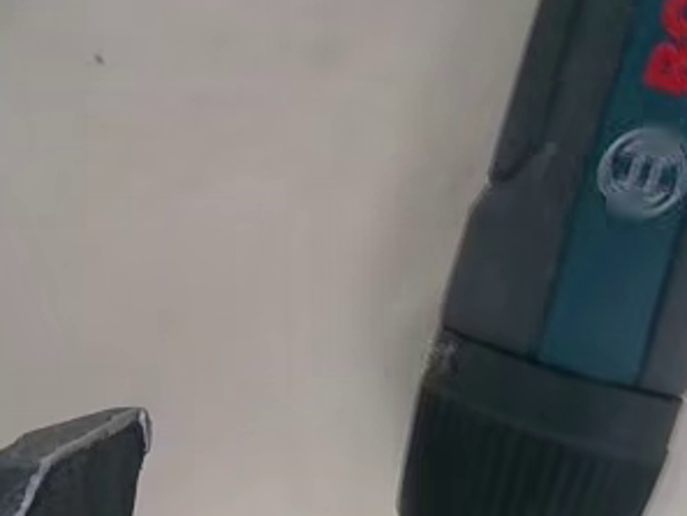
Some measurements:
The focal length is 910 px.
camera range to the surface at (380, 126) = 16 cm
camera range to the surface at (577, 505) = 13 cm
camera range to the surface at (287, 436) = 17 cm
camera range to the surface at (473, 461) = 13 cm
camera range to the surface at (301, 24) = 16 cm
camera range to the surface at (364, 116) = 16 cm
